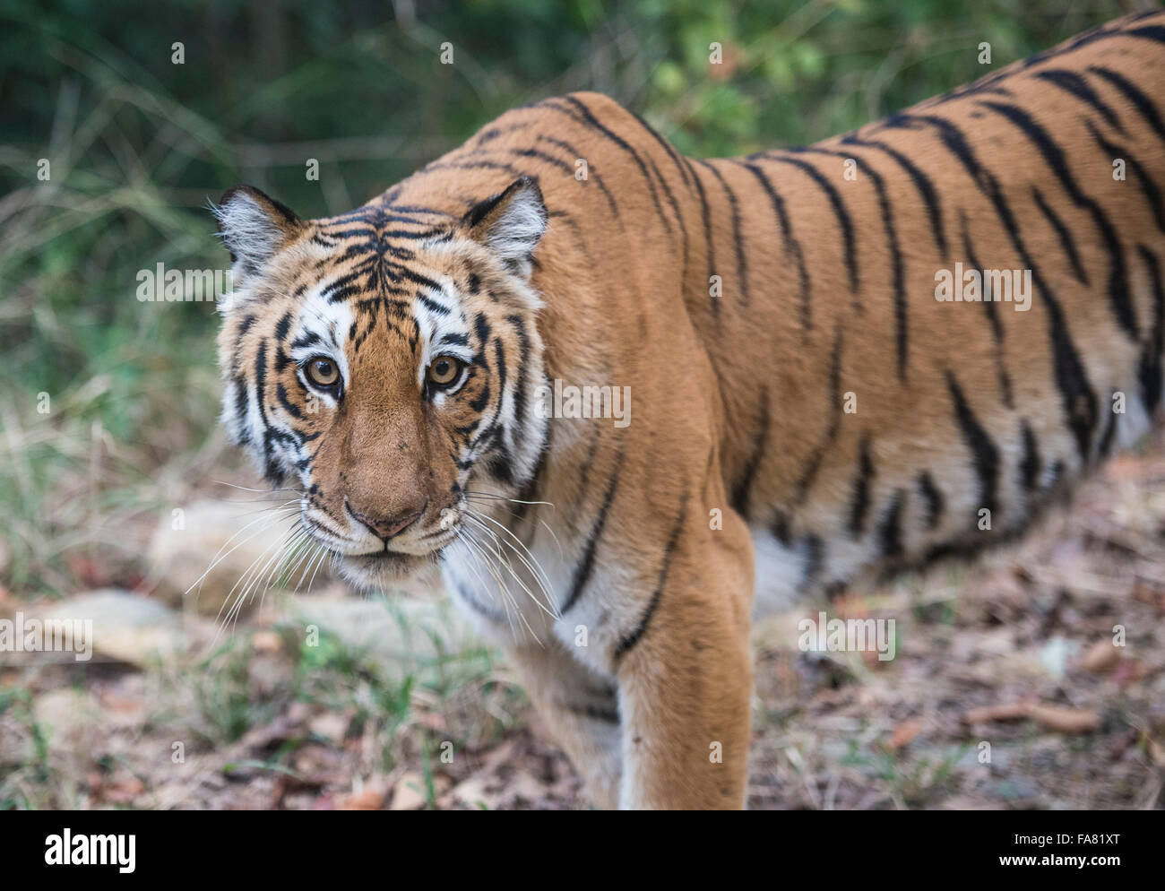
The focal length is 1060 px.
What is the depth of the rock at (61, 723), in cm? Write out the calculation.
Edge pixels: (33, 714), (98, 714)
Actual size ≈ 22.3 cm
Size in the image = 98 - 33 = 65 px
Distance from the camera = focal length * actual size / size in the image = 1060 * 22.3 / 65 = 363.7 cm
